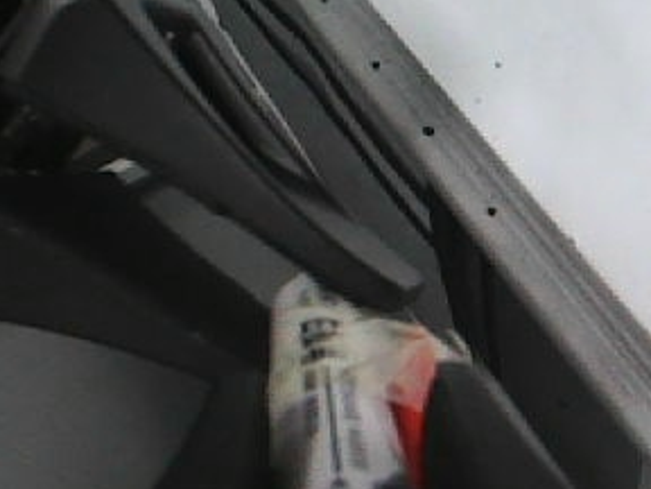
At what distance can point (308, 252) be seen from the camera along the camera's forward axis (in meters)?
0.155

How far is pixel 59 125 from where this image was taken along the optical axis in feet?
0.605

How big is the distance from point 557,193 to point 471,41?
0.051 meters

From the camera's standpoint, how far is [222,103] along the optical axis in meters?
0.174

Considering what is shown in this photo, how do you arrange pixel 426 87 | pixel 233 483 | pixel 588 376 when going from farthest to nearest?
1. pixel 426 87
2. pixel 588 376
3. pixel 233 483

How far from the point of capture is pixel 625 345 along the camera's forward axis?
258 mm

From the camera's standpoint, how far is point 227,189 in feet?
0.537

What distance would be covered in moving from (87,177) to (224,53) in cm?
3.1

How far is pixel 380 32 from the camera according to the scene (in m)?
0.324

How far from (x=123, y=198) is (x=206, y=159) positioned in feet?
0.097

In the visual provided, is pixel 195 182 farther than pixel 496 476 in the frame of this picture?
Yes

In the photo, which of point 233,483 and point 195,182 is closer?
point 233,483

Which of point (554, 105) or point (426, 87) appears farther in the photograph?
point (426, 87)

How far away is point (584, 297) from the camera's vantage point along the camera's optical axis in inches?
10.49

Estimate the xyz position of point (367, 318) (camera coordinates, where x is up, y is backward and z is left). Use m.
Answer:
(-0.009, -0.140, -0.005)

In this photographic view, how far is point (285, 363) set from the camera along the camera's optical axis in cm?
12.6

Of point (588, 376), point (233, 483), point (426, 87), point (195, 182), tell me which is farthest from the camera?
point (426, 87)

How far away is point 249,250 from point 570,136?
0.395ft

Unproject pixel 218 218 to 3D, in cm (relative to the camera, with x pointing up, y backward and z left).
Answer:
(0.4, -18.3, 1.8)

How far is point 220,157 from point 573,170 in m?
0.133

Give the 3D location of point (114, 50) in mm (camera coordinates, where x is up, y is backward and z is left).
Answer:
(29, -166, 32)

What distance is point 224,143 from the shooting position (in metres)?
0.164
